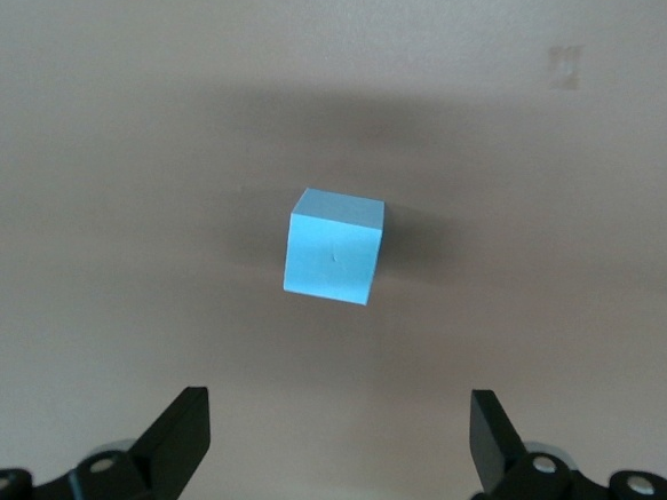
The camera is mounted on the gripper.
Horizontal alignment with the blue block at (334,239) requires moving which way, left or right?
left
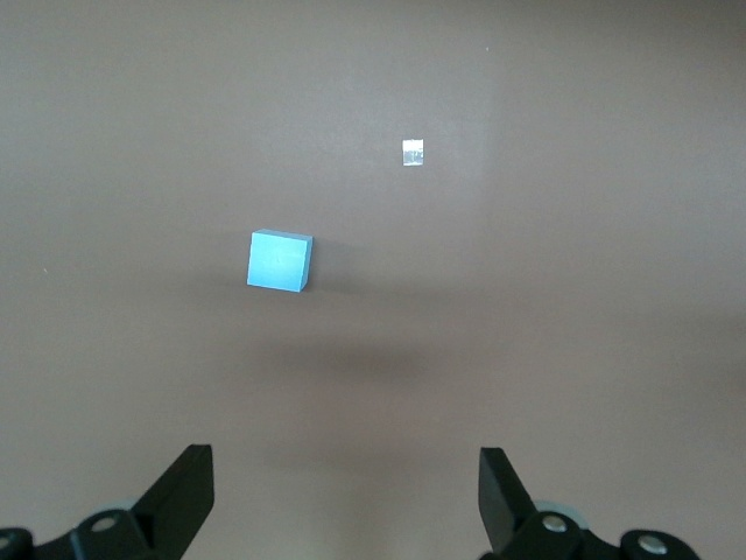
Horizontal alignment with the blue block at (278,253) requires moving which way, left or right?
left
